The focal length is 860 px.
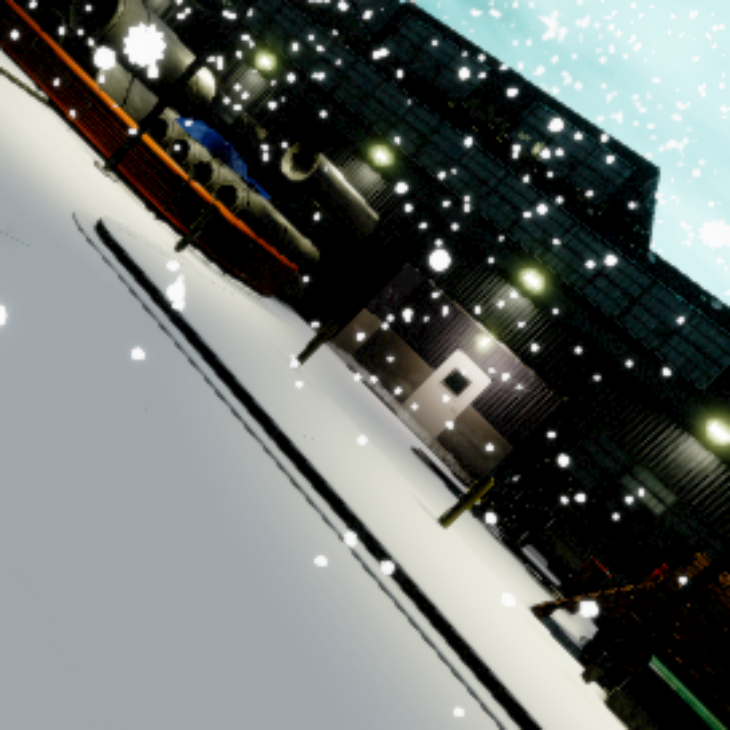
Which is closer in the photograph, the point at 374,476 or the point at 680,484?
the point at 374,476

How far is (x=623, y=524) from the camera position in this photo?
23.8 m

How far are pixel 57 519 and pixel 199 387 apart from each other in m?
5.77

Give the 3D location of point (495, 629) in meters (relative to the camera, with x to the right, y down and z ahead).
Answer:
(1.61, 3.56, 12.39)

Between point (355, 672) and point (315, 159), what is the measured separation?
17428 mm

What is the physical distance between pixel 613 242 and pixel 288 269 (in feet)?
29.1

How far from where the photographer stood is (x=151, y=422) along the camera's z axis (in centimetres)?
864

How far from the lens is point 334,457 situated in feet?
42.9

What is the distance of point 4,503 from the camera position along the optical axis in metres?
5.15

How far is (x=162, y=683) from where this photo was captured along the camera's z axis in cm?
510

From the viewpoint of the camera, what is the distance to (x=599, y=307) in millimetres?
24963

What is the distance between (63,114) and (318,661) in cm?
1740

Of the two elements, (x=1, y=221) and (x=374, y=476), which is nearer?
(x=1, y=221)

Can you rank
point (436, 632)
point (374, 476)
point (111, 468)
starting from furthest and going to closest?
1. point (374, 476)
2. point (436, 632)
3. point (111, 468)

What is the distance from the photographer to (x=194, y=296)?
14.7 metres

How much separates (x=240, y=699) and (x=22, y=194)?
29.2 feet

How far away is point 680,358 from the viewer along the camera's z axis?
2417cm

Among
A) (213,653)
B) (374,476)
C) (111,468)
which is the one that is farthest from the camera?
(374,476)

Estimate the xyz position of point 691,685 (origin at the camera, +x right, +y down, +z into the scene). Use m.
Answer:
(4.99, 5.12, 15.43)

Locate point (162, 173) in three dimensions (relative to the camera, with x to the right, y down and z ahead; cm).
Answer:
(-485, -455, 1966)

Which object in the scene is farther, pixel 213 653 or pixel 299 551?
pixel 299 551

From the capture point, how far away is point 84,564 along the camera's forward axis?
5399 millimetres

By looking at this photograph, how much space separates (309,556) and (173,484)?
216cm
